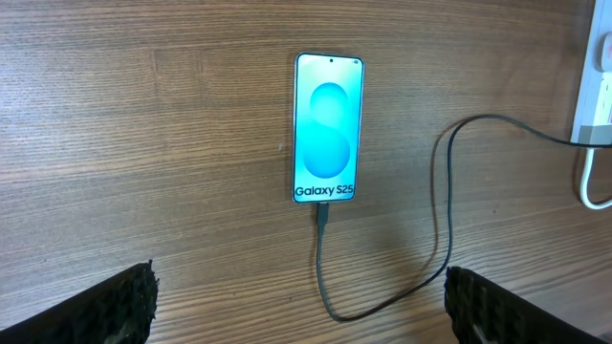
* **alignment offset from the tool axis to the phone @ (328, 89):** right: 0.8 inches and up: 0.5 inches
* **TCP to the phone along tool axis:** 9.3 inches
